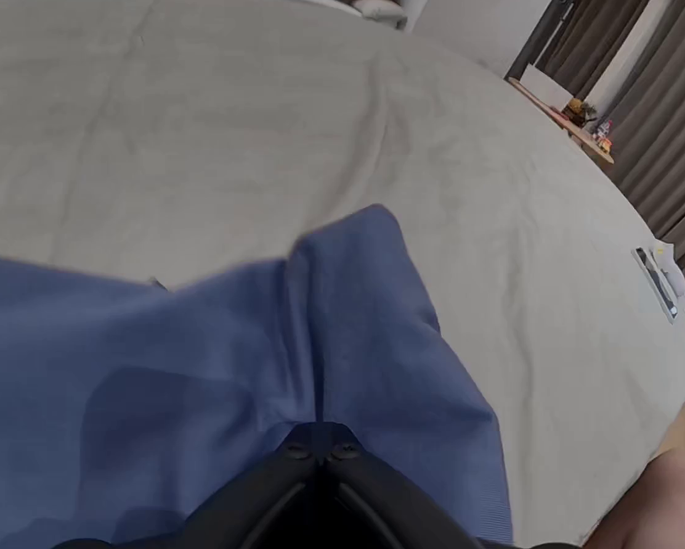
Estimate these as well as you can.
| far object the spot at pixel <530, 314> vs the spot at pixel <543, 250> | spot at pixel <543, 250> |
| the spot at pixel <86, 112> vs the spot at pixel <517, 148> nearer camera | spot at pixel <86, 112> |
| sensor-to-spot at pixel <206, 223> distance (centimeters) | 18.2 |
